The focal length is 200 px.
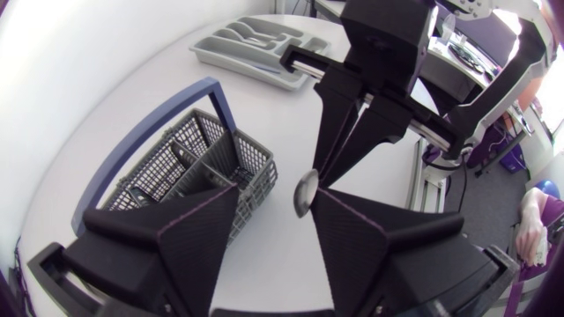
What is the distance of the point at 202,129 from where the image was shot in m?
0.323

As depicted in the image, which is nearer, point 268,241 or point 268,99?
point 268,241

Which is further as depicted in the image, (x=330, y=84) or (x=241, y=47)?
(x=241, y=47)

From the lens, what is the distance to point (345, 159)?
12.8cm

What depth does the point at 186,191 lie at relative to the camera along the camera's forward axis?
0.239 m

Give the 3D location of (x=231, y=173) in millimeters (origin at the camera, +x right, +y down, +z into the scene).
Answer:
(-72, 50, 332)

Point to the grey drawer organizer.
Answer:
(256, 44)

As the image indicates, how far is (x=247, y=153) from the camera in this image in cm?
29.5

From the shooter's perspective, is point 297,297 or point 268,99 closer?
point 297,297

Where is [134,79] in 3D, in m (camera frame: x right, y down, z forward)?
(-0.466, -0.215, 0.525)

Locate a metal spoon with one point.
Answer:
[302, 190]

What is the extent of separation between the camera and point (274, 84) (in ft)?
1.570

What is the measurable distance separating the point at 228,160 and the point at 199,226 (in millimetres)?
249

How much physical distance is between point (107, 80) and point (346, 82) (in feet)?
2.373

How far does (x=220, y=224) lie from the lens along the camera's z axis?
0.275 ft

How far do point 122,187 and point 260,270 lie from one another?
0.237m

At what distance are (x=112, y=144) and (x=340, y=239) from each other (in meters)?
0.535

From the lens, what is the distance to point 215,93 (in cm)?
19.8

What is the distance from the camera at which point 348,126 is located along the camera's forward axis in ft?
0.447
